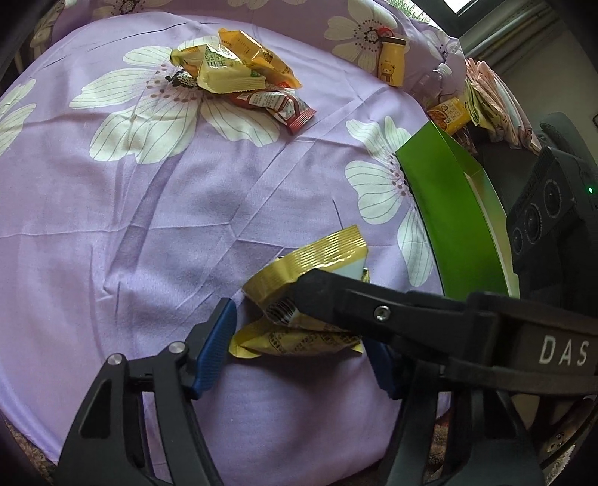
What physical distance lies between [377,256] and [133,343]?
7.12 inches

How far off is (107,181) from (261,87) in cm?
16.6

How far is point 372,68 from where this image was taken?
44.2 centimetres

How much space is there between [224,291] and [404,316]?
93 mm

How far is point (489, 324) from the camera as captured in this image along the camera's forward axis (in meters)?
0.033

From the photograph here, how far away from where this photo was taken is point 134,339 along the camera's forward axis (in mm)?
85

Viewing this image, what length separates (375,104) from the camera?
0.318 metres

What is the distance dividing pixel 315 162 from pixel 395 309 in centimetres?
16.0

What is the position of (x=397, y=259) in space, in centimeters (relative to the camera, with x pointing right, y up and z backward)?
(8.6, -1.3, -18.9)

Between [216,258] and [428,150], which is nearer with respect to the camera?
[216,258]

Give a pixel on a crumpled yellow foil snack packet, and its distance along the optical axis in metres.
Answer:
[274, 283], 0.099 metres

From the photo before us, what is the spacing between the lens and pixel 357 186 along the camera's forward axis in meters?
0.207

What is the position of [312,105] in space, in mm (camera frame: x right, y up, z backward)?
(15, 164, -234)

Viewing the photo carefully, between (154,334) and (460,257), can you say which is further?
(460,257)

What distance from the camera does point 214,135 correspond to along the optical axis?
0.157 meters

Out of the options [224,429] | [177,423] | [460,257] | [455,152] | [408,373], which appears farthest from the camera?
[455,152]

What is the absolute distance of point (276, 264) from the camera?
10.1 centimetres

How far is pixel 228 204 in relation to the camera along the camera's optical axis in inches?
5.56
